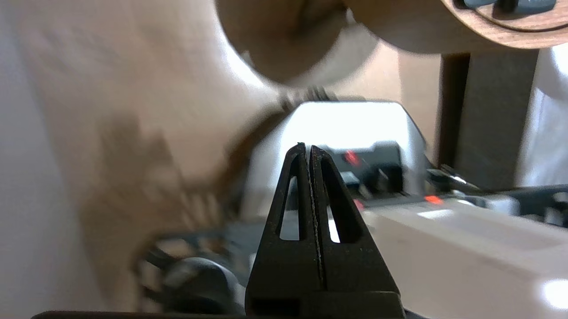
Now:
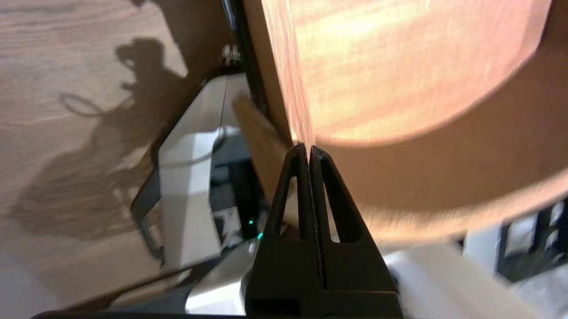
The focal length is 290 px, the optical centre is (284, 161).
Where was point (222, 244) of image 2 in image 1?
hidden
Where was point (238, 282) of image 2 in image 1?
hidden
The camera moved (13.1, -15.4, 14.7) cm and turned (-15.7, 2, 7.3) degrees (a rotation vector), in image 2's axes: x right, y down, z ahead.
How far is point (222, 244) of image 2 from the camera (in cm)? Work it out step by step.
Same point in image 1: hidden, so can't triangulate
Depth ≈ 66.3 cm
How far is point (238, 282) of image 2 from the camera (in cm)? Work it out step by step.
Same point in image 1: hidden, so can't triangulate
Depth ≈ 28.6 cm
